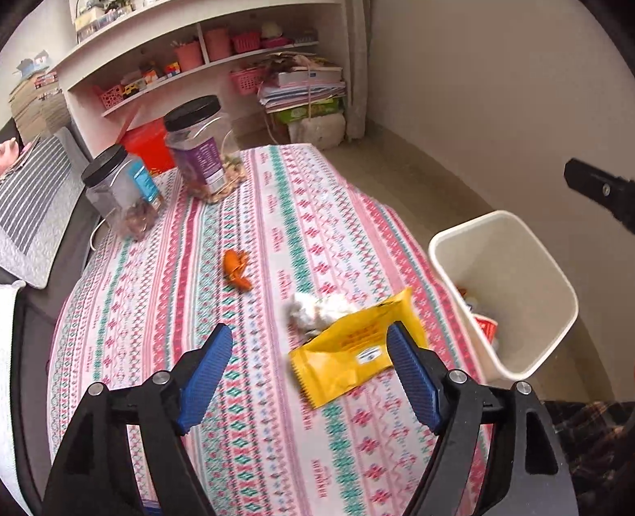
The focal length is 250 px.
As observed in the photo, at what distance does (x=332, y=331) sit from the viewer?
0.706ft

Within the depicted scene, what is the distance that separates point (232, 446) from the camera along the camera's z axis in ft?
0.59

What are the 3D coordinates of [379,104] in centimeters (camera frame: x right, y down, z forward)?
(25.7, -62.7, 86.7)

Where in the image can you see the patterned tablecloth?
(274, 221)

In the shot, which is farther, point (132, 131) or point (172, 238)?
point (132, 131)

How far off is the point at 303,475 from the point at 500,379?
0.23m

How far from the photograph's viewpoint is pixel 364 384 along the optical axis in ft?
0.70

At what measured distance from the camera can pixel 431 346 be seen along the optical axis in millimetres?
227

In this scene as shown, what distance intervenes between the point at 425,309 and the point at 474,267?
0.26 meters

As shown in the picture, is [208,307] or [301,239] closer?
[208,307]

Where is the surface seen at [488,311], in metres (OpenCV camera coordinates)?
(0.361, 0.111, 0.429)

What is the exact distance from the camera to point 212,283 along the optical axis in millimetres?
298

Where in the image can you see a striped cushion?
[26, 213]

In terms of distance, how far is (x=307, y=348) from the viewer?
0.708 ft

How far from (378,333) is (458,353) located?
0.09m

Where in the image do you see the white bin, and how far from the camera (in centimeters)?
(506, 278), 37.1 centimeters

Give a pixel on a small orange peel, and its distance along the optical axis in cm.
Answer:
(236, 270), 28.5 cm

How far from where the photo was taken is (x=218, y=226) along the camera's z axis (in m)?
0.36

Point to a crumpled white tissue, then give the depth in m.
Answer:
(319, 311), 0.227 m

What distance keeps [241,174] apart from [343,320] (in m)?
0.32

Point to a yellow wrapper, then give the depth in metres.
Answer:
[352,356], 0.221 metres

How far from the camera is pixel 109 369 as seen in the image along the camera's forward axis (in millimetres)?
221

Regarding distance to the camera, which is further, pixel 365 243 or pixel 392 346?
pixel 365 243
